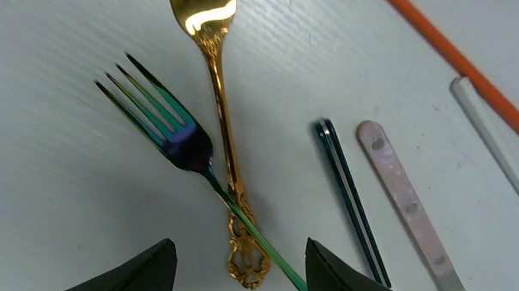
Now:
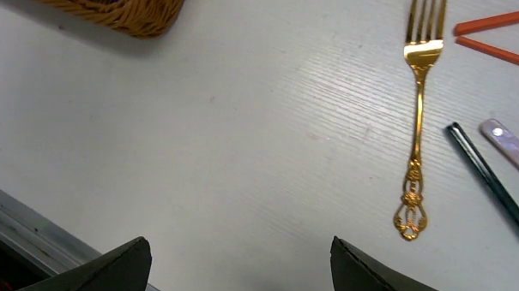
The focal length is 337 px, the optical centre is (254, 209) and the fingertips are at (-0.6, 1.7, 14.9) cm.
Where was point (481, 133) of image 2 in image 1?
[358, 141]
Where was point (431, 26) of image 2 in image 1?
out of view
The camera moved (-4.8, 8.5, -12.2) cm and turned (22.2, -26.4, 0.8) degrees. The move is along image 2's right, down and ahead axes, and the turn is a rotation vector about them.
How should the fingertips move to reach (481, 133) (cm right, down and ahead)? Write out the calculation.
Same point in image 1: (358, 141)
Lens distortion: small
Without the rotation = (358, 141) rotated by (-22.2, 26.4, -0.8) degrees = (574, 272)
Disparity in y = 272 - 133 = 139 px
Pixels from centre = 272 - 209 = 63 px
Depth = (focal length · move down - pixels from centre · move ahead) / disparity = (337 · 8.5 - 63 · (-12.2)) / 139 = (2864.5 - (-768.6)) / 139 = 3633.1 / 139 = 26.1 cm
Right of the camera ≈ 17.9 cm
Down from the camera ≈ -6.0 cm
Offset = (right, down, depth) - fingertips = (17.9, -6.0, 26.1) - (-0.6, 1.7, 14.9) = (18.5, -7.7, 11.2) cm
Would the fingertips close on that exact spot? no
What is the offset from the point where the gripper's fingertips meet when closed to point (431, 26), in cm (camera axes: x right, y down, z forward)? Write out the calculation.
Same point in image 1: out of view, so can't triangulate
Depth ≈ 26.2 cm
Right of the camera ≈ 14.0 cm
Down from the camera ≈ -14.5 cm
Offset = (right, down, depth) - fingertips = (14.0, -14.5, 26.2) - (-0.6, 1.7, 14.9) = (14.6, -16.2, 11.3) cm
Would the fingertips close on that exact spot? no
